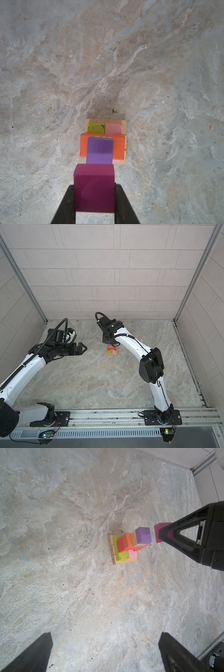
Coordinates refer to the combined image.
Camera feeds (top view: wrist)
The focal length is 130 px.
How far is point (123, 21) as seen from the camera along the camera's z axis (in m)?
0.252

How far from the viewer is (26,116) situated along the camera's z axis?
0.234 m

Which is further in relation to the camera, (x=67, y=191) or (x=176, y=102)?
(x=176, y=102)

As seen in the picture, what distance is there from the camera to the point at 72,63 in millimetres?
243

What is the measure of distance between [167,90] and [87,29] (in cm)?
18.7

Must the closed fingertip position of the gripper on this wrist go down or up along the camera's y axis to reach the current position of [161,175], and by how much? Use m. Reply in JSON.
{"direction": "down", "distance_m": 0.056}

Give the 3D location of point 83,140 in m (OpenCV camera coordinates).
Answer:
(-0.040, 0.037, 0.164)

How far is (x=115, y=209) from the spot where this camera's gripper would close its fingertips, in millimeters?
17

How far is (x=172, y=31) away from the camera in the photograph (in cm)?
25.6

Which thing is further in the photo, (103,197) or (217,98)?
(217,98)

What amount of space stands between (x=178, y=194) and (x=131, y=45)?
0.275 metres

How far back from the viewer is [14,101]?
0.768 ft

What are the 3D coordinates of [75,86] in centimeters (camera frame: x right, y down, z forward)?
(-7.4, -4.6, 24.2)

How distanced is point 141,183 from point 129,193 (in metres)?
0.029

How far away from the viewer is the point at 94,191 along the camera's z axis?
0.085 m

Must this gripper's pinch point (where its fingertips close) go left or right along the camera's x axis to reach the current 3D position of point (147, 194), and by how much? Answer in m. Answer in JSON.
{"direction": "right", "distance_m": 0.079}

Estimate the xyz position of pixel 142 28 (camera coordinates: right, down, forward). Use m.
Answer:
(0.054, -0.144, 0.253)

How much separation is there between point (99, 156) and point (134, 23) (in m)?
0.238

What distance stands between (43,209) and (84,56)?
29.7 cm

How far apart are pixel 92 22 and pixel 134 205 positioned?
0.340 m

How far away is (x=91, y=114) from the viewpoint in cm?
24.1

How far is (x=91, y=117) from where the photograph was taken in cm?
24.1

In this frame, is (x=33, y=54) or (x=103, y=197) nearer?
(x=103, y=197)

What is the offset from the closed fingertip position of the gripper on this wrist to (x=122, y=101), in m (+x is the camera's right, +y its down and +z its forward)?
(0.030, -0.074, 0.155)

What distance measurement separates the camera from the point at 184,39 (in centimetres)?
25.6
